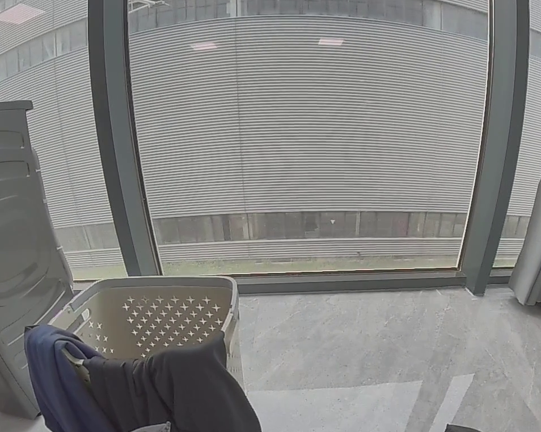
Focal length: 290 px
Depth to pixel (137, 302), please.
A. 56.6 inches B. 26.5 inches
B.
For this image, determine the depth of pixel (146, 166).
A. 32.6 inches B. 46.8 inches
B.
In this picture, how far from the camera is pixel (430, 252)?
A. 49.5 inches B. 31.6 inches
A.
Work out how far pixel (209, 204) is from the camera's viewpoint.
A. 80.1 inches B. 48.4 inches
B.
Depth to pixel (526, 261), please.
A. 25.0 inches B. 38.0 inches
B.
